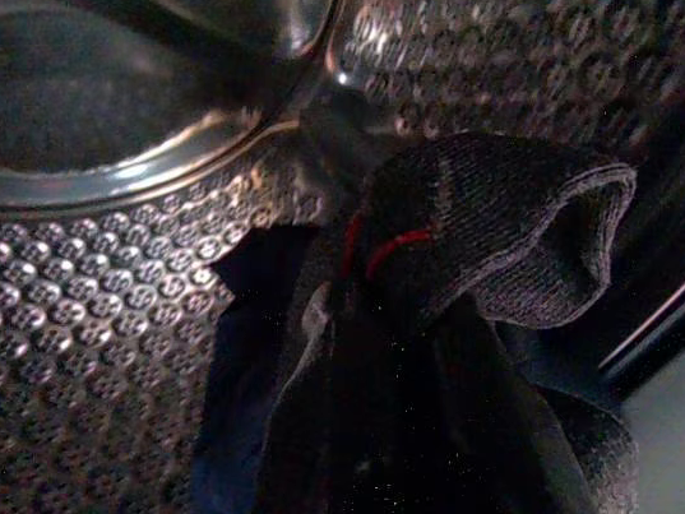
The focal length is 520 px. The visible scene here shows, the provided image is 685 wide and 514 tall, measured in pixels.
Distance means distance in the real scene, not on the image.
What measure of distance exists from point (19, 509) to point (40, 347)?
9.9 cm

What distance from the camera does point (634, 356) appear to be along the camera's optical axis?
153mm

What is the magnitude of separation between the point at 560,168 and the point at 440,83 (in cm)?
27.4

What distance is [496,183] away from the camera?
73 mm

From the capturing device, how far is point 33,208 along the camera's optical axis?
1.244 ft

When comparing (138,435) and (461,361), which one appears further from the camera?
(138,435)

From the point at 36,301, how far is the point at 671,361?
372mm

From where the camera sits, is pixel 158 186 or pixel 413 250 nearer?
pixel 413 250

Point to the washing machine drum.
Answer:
(72,345)

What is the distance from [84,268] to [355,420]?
1.211 ft

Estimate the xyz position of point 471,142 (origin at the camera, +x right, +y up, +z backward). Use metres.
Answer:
(0.020, 0.018, -0.080)

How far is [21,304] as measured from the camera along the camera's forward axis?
1.161ft

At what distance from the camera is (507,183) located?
7.3 centimetres

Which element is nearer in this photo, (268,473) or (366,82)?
(268,473)

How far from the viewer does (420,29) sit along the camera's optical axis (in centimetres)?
33.1

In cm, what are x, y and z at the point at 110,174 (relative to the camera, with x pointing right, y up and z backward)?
(-17.8, 6.4, -40.2)

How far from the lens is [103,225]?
1.302 ft

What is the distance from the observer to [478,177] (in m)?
0.075
